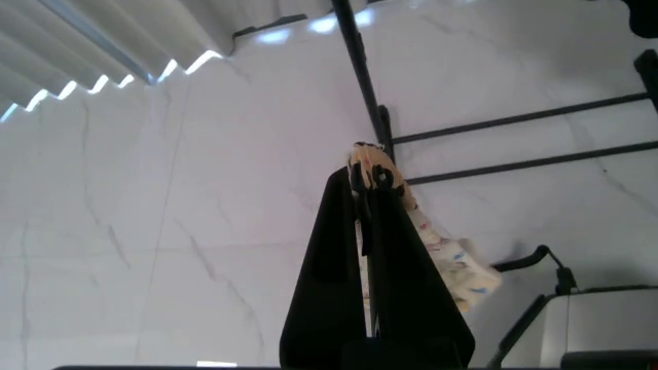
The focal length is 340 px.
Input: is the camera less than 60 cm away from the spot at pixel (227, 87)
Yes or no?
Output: No
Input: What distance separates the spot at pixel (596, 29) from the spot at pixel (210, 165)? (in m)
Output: 1.324
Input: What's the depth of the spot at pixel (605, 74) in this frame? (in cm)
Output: 93.7
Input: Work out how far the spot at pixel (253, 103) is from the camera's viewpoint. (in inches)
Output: 50.9
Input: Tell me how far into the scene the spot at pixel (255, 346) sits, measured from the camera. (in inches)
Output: 36.9
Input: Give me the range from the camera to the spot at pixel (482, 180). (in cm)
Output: 93.2
